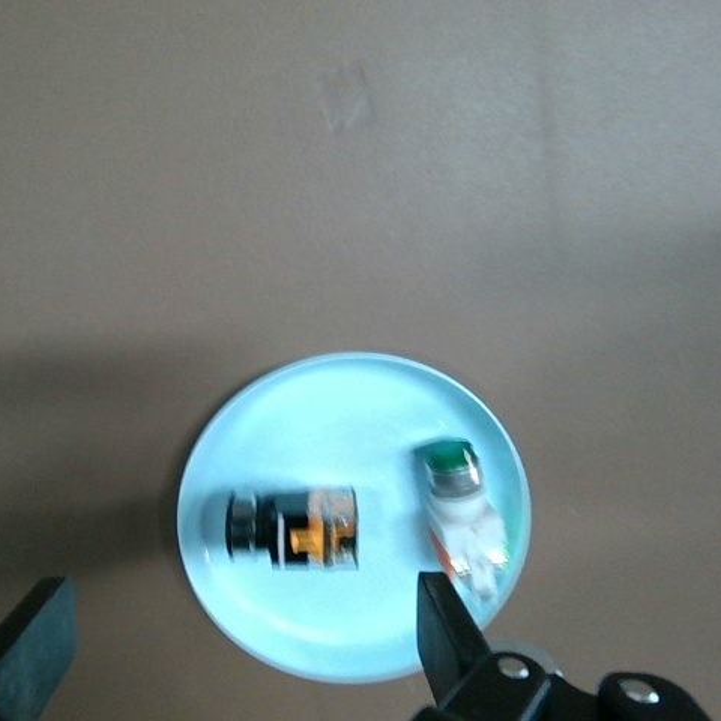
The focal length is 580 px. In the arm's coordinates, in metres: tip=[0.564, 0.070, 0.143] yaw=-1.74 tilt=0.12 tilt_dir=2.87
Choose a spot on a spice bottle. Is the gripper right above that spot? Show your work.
Spice bottle: pixel (293, 527)
Spot straight below the gripper: (269, 426)
Offset right in the picture: about 0.012 m
Offset up in the picture: about -0.045 m
Picture right, in the arm's axes = (cos(yaw), sin(yaw)) = (cos(-1.74), sin(-1.74)) = (-0.168, -0.986)
Picture up, in the arm's axes = (-sin(yaw), cos(yaw)) = (0.986, -0.168)
Move = offset right * picture right + offset up * picture up = 0.012 * (-0.168, -0.986) + (-0.045) * (0.986, -0.168) = (-0.046, -0.004) m
Target = tip + move = (0.564, 0.070) + (-0.046, -0.004) = (0.518, 0.066) m
Distance to move = sqrt((-0.046)^2 + (-0.004)^2) = 0.046 m
Lined up (within 0.02 m)? 0.046 >= 0.02, so no
